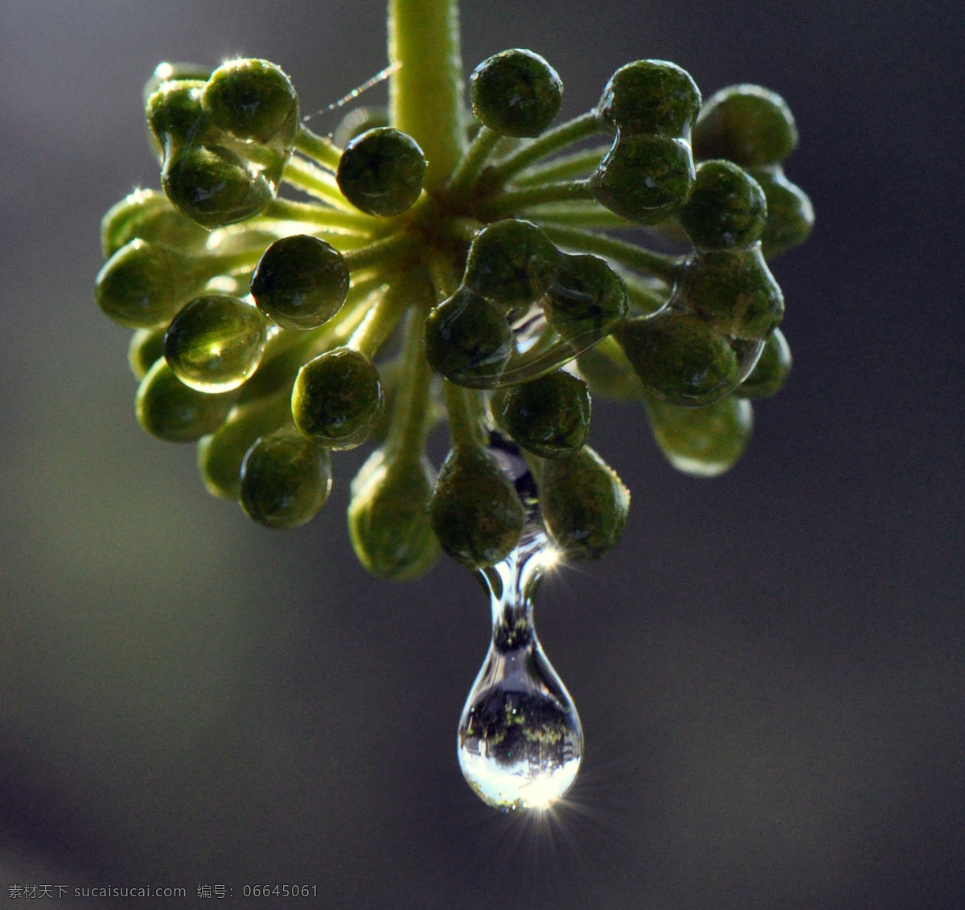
the cluster of flower buds near column 453, row 295 span across: 1.0 inches
the water droplet near column 518, row 679 size along longest axis: 0.6 inches
the small green sphere near column 394, row 514 to the water droplet near column 518, row 679 dist: 0.4 inches
the small green sphere near column 394, row 514 distance from viewpoint: 2.8 inches
